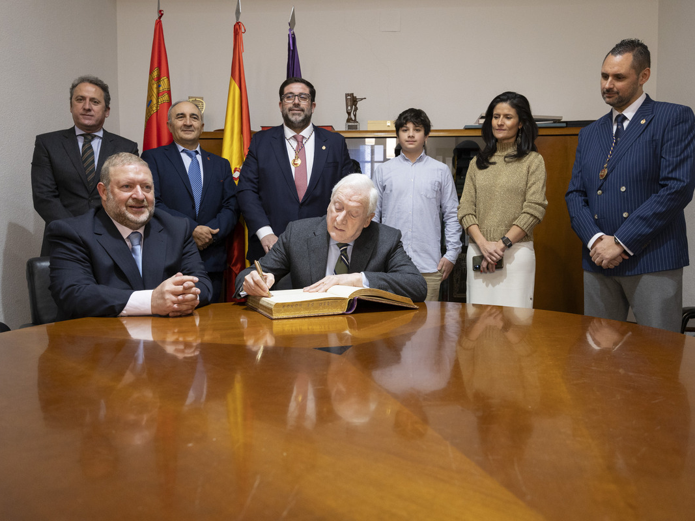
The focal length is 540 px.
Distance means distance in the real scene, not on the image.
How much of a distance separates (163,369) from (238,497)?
0.52m

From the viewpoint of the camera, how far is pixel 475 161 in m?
3.11

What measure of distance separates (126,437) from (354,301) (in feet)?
3.34

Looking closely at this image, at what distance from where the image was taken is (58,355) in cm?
114

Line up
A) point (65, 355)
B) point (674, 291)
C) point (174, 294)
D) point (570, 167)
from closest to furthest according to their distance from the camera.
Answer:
point (65, 355)
point (174, 294)
point (674, 291)
point (570, 167)

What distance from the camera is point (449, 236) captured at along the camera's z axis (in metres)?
3.23

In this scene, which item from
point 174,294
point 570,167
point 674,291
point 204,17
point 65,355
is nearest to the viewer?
point 65,355

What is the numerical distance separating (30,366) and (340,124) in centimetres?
405

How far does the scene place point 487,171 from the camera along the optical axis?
3046 mm

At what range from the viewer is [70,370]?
1.02m

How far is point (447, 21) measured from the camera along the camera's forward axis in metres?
4.71

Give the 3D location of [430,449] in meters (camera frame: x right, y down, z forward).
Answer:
(0.10, 0.24, 0.67)

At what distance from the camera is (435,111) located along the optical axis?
4730 mm

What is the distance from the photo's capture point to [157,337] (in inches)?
52.1

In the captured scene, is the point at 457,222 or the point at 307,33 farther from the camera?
the point at 307,33

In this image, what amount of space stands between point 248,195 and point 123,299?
1.49 meters

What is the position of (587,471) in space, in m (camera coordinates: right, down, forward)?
(0.28, 0.24, 0.62)

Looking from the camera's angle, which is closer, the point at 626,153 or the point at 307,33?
the point at 626,153

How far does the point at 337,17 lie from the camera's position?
4.75 m

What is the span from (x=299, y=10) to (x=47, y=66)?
211 cm

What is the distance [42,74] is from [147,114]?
2.36ft

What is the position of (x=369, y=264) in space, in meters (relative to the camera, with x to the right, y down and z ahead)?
(0.09, 0.01, 2.09)

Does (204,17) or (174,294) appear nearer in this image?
(174,294)
